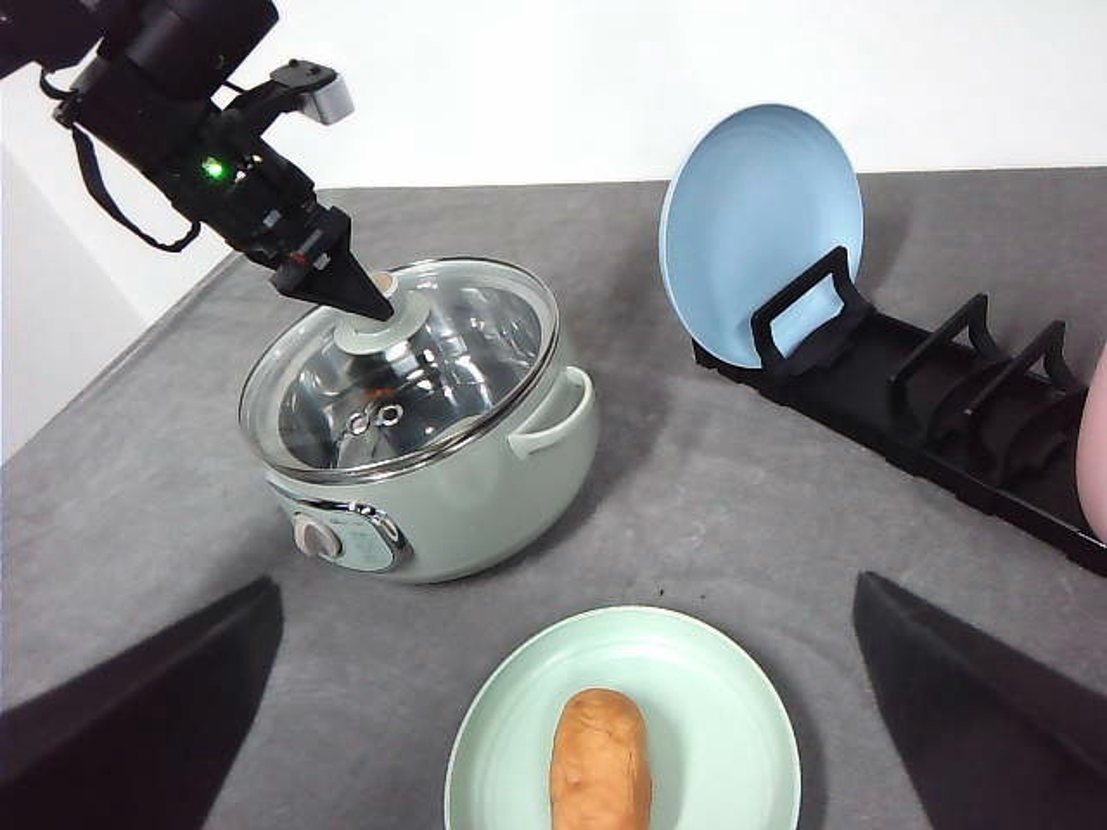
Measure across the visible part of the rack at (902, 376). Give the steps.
Real size ≈ 13.1 cm
Edges: (896, 465), (985, 297)
Size in the image = √((985 - 896)² + (465 - 297)²) = 190 px
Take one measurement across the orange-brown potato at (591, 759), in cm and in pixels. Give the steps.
Real size ≈ 5.1 cm
Edges: (552, 759), (647, 759)
Size in the image = 647 - 552 = 95 px
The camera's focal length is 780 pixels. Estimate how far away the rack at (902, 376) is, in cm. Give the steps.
Depth = focal length · real size / size in the image = 780 · 13.1 / 190 = 53.8 cm
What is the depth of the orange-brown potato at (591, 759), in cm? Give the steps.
Depth = focal length · real size / size in the image = 780 · 5.1 / 95 = 41.9 cm
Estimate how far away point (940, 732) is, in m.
0.090
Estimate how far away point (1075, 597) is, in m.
0.462
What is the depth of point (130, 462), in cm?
80.3
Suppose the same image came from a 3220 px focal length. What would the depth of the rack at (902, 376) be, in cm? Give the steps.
Depth = focal length · real size / size in the image = 3220 · 13.1 / 190 = 222.0 cm
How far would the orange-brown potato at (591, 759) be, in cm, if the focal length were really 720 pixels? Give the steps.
Depth = focal length · real size / size in the image = 720 · 5.1 / 95 = 38.7 cm
